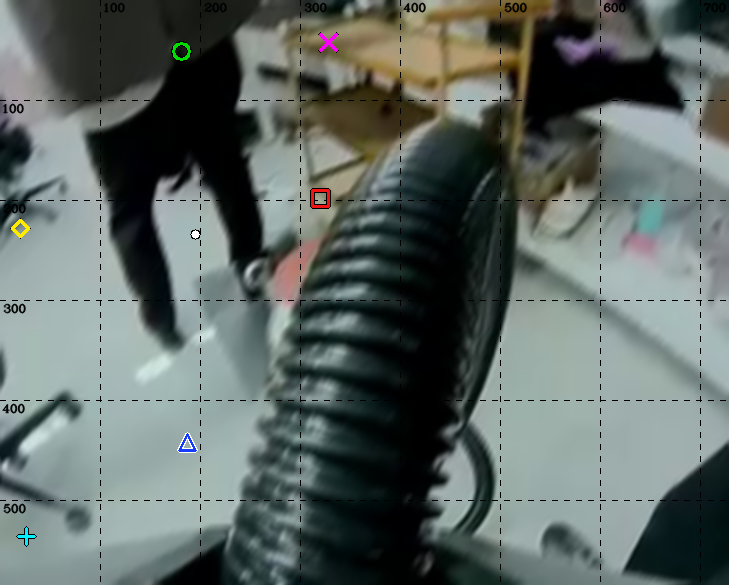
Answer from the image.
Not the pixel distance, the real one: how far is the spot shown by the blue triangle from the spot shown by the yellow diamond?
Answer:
~1972 millimeters
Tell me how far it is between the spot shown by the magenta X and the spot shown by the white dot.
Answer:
~998 millimeters
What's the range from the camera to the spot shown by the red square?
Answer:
~1483 millimeters
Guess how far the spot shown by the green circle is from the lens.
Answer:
~726 millimeters
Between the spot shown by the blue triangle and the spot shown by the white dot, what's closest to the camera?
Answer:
the spot shown by the blue triangle
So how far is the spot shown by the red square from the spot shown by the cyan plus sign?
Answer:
~1424 millimeters
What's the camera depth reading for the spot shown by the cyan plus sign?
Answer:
~821 millimeters
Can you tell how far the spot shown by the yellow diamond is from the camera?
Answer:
~1985 millimeters
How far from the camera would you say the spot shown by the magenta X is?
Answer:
~1011 millimeters
